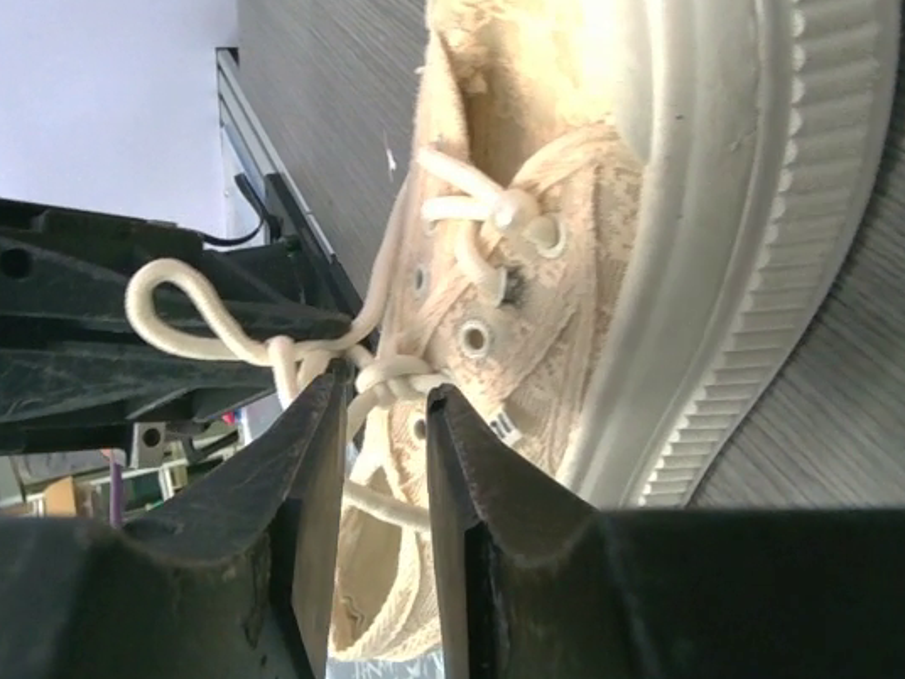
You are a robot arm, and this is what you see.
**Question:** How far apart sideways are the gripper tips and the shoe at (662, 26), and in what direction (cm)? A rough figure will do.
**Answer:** 4 to the right

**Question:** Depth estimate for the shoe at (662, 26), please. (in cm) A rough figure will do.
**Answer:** 11

